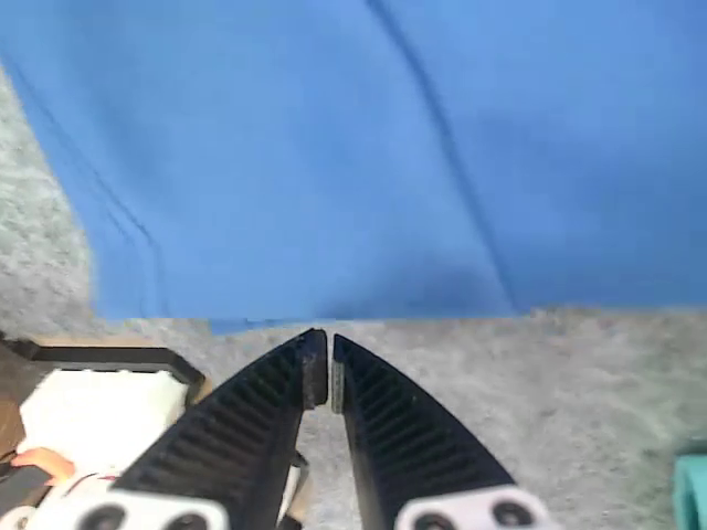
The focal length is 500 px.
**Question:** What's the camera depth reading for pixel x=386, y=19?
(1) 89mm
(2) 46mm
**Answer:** 1

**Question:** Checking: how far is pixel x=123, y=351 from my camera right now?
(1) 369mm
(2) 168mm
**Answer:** 2

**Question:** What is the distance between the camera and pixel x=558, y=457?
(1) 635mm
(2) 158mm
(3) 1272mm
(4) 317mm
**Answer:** 2

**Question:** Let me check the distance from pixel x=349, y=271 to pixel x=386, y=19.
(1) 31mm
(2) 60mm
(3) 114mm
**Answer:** 2

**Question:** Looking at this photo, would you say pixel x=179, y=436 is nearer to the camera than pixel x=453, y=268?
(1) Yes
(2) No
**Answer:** 1

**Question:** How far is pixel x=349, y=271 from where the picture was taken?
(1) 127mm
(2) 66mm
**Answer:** 1

